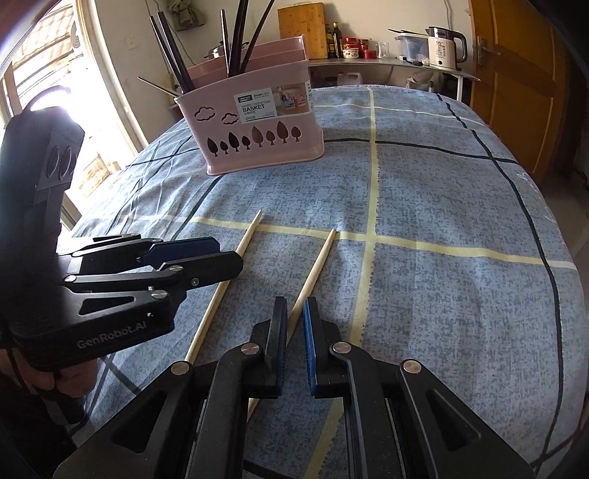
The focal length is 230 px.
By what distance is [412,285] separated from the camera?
0.397ft

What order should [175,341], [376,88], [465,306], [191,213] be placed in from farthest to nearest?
[376,88]
[191,213]
[175,341]
[465,306]

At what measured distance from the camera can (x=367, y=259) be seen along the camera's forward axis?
13.9 cm

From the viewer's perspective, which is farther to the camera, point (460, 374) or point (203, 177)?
point (203, 177)

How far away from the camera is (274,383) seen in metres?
0.066

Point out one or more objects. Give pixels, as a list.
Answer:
- wooden door (515, 74)
- kettle (445, 48)

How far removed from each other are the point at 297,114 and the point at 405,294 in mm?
188

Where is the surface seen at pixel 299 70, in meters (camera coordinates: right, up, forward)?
(0.005, 0.160, 0.160)

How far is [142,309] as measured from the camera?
6.8 centimetres

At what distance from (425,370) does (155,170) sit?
1.389 feet

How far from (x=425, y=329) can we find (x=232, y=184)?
0.214 metres

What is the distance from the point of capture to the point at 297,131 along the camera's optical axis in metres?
0.214

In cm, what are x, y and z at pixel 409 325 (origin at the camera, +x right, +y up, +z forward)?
(6.4, -4.2, 10.7)

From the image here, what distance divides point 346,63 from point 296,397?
1.259 metres

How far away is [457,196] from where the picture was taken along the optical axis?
0.507ft

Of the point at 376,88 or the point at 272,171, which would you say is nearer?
the point at 272,171

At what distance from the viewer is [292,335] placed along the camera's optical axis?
11.9 cm

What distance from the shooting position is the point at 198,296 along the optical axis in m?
0.148
